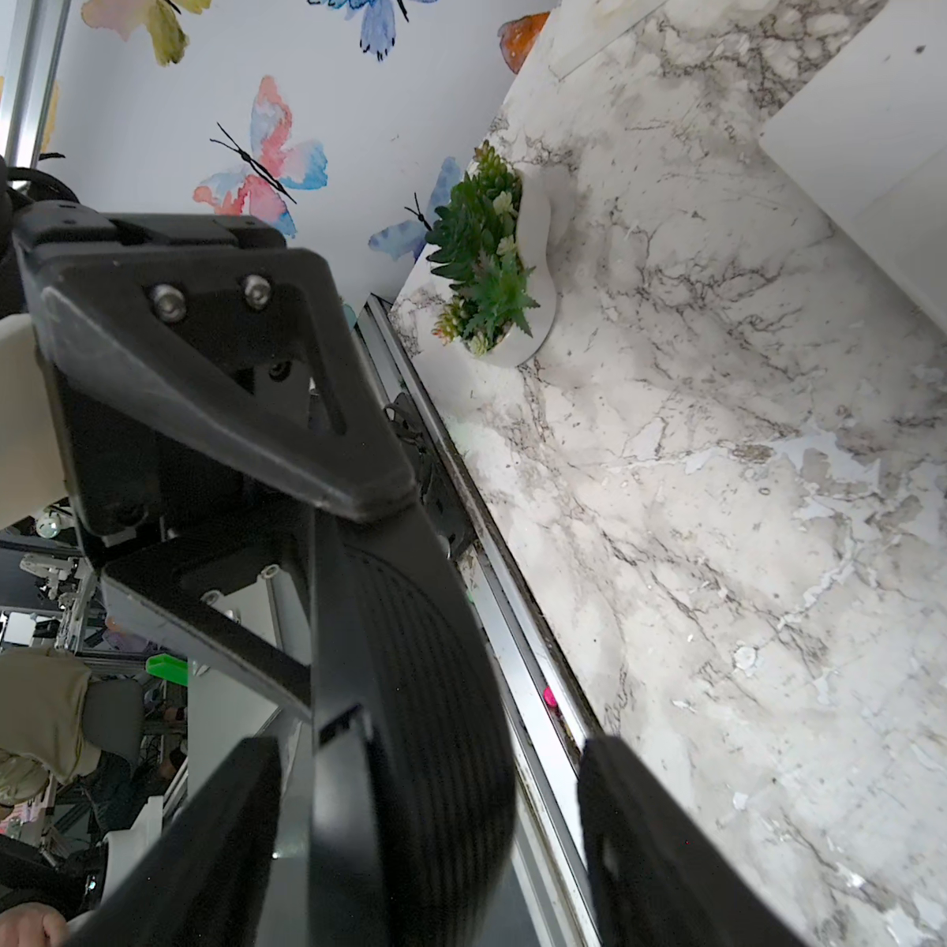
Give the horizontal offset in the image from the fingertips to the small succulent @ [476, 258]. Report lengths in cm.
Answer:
Right: 4.4 centimetres.
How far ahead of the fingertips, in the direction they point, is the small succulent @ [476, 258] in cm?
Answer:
36.7 centimetres.
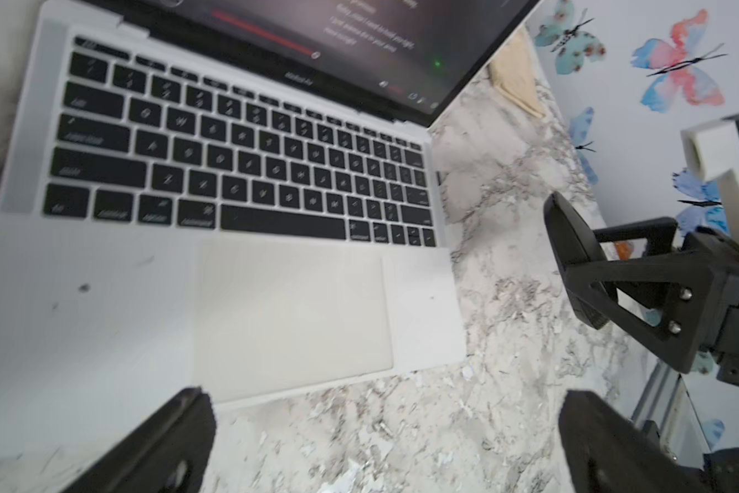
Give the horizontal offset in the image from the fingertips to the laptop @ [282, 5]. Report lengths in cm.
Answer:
Left: 6.6 centimetres.
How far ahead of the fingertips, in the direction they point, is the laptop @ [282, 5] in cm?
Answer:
20.4 centimetres.
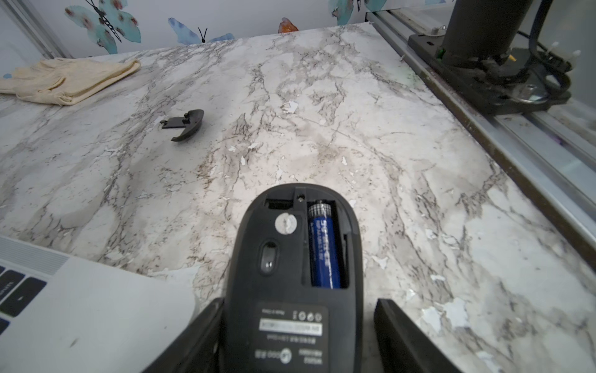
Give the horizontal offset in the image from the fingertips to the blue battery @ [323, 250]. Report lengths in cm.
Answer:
Right: 1.0 centimetres.
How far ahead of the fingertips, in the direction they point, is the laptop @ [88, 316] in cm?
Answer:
0.6 centimetres.
